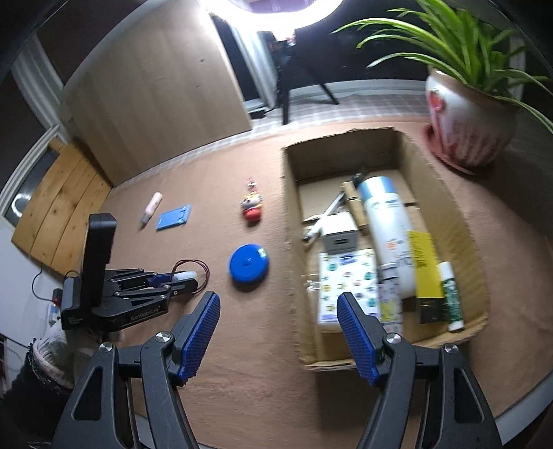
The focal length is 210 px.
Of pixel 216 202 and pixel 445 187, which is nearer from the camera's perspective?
pixel 445 187

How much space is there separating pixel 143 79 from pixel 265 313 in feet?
1.90

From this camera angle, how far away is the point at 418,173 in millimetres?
214

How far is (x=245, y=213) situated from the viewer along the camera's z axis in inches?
11.71

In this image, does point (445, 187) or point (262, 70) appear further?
point (262, 70)

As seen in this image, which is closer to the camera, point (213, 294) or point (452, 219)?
point (213, 294)

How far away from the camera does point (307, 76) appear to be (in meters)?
0.44

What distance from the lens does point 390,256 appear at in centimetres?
18.6

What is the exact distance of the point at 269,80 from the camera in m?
0.43

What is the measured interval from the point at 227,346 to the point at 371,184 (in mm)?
253

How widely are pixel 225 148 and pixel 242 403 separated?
1.502 feet

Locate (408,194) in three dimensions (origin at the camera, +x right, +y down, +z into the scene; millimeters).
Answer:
(171, -59, 239)

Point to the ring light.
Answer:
(272,8)

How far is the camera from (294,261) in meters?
0.19

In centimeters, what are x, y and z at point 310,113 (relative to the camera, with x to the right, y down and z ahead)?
(7.7, -29.1, 42.6)

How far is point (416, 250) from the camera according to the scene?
177mm

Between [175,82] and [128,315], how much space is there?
487 millimetres

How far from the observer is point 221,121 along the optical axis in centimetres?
43.7
